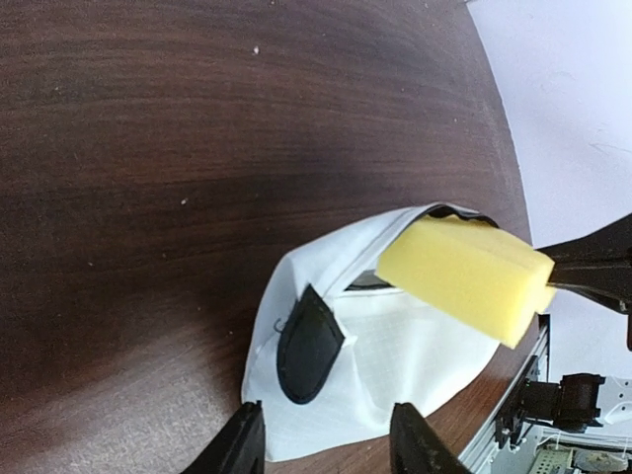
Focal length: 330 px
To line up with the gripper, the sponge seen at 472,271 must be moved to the left in this image.
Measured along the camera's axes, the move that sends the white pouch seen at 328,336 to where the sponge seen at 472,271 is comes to 2.2 inches to the right, 0.9 inches up and 0.1 inches forward.
